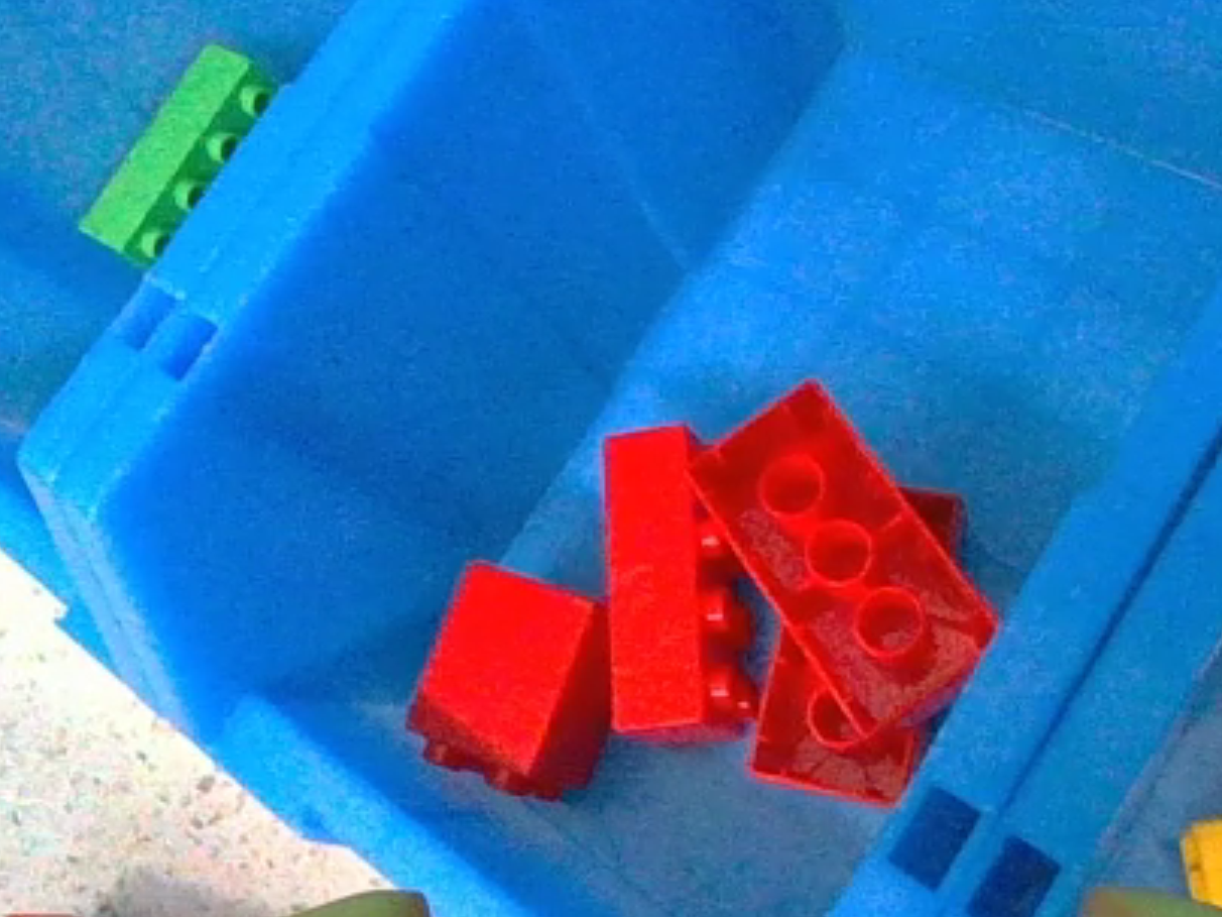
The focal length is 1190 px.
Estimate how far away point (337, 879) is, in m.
0.28
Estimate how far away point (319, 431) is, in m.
0.22
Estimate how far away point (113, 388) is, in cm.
19.5
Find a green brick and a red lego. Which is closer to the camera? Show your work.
Green brick: pixel (225, 92), depth ≈ 31.9 cm
Red lego: pixel (512, 697), depth ≈ 24.2 cm
Comparison: 24.2 < 31.9
Answer: red lego
